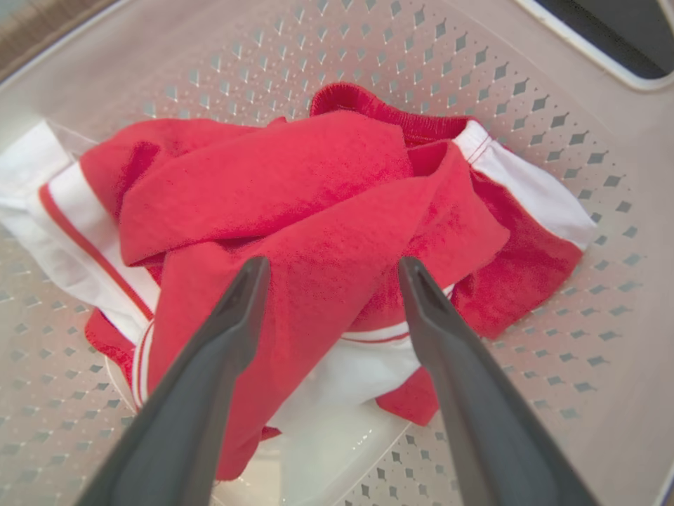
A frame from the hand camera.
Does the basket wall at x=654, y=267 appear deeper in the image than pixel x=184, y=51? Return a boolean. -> False
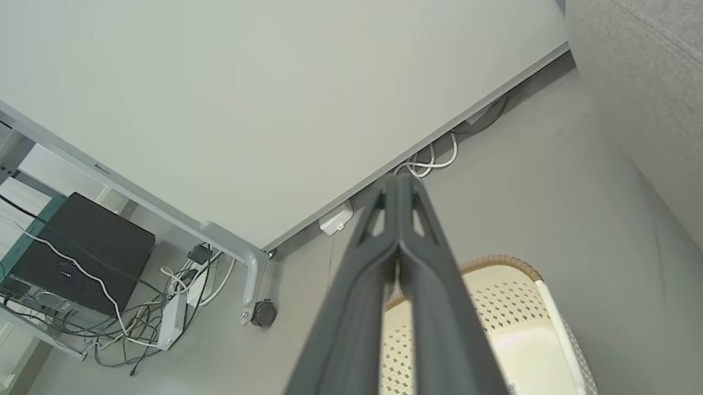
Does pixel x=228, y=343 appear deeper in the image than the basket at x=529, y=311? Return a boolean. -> True
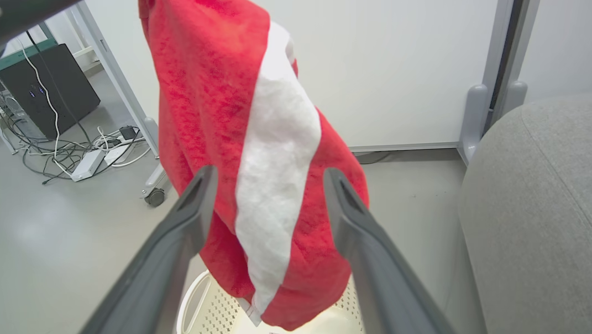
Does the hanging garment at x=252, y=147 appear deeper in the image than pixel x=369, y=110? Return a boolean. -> False
